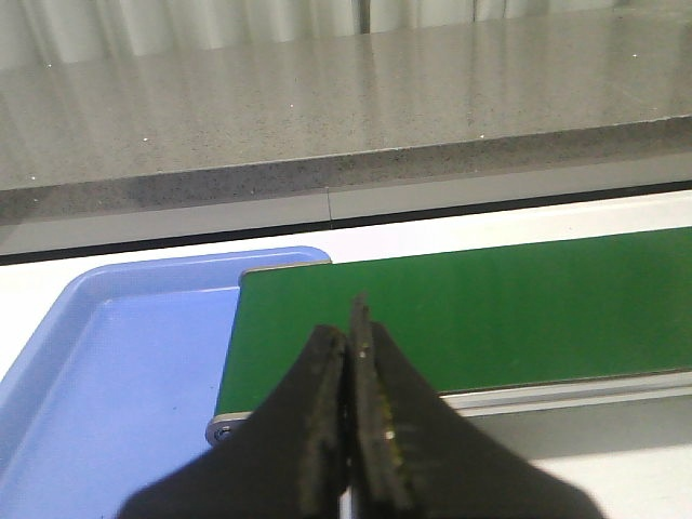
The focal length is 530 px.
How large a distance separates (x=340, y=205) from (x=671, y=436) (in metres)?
0.390

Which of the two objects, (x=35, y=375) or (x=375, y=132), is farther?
(x=375, y=132)

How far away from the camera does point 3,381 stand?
0.416 meters

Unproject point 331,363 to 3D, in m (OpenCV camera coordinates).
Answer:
(-0.003, 0.022, 0.093)

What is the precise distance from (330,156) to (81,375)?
32.3 centimetres

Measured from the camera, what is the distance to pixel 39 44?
1.053 meters

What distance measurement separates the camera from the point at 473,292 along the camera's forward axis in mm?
404

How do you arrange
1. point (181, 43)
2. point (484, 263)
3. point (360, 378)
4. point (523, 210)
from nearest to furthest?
point (360, 378)
point (484, 263)
point (523, 210)
point (181, 43)

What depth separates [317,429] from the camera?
70 mm

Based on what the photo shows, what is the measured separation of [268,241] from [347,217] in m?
0.098

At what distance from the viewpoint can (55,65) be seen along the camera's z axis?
1067mm

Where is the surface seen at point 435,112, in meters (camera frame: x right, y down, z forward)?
(0.111, -0.157, 0.671)

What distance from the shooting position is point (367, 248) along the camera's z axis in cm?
59.9

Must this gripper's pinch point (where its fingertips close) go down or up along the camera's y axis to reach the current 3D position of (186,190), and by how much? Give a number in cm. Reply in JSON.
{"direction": "up", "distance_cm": 8.6}

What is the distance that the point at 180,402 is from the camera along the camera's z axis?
42.5 centimetres

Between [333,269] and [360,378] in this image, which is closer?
[360,378]

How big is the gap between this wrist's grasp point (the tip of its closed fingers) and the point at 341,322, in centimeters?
27.8

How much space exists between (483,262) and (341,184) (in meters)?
0.228

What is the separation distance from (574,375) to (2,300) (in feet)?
1.837

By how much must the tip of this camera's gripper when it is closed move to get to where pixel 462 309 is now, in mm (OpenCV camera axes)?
(85, 19, 273)

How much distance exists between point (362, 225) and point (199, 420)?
1.034ft

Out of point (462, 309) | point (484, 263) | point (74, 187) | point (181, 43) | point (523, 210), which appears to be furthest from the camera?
point (181, 43)

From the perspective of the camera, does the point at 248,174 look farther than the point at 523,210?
No

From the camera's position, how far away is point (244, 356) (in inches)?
14.65

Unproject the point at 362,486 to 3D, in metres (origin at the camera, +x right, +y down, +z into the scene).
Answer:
(0.003, 0.043, 0.093)

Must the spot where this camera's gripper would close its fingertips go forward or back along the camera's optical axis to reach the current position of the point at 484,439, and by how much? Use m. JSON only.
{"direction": "back", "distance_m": 0.045}

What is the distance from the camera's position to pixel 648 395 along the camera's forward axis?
335 mm
